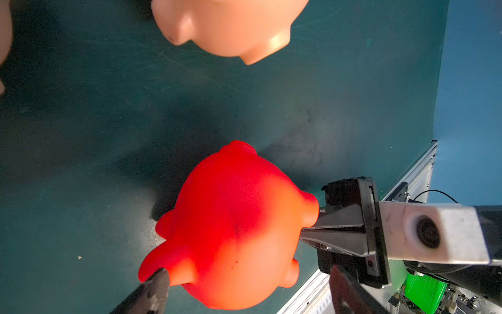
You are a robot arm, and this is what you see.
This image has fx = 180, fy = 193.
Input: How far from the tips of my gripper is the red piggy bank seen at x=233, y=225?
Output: Approx. 0.8 inches
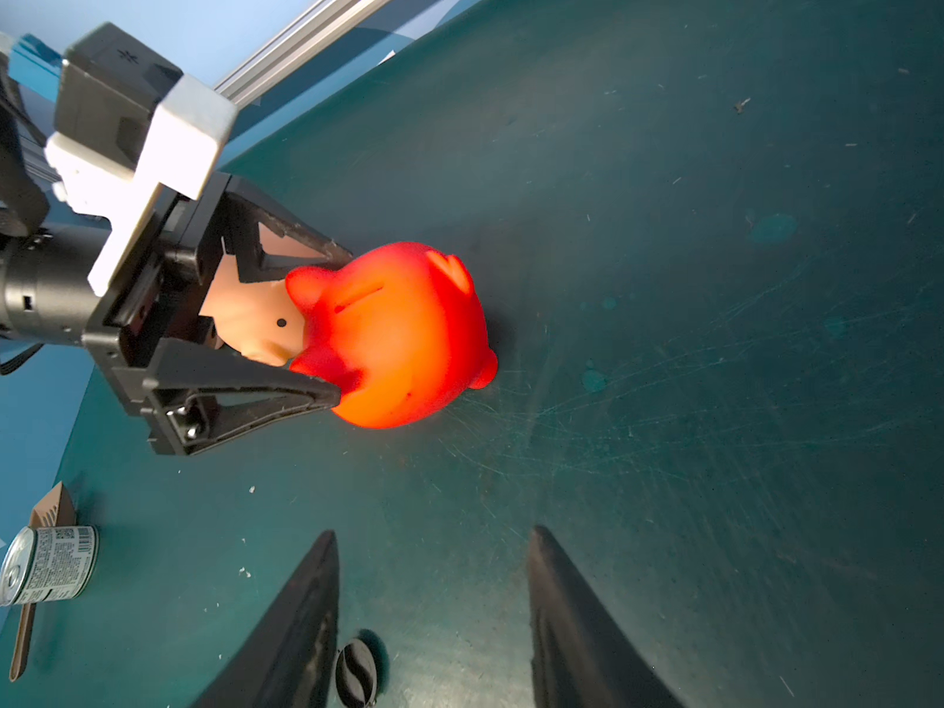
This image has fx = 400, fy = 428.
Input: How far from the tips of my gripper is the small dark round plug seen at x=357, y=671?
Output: Approx. 8.7 inches
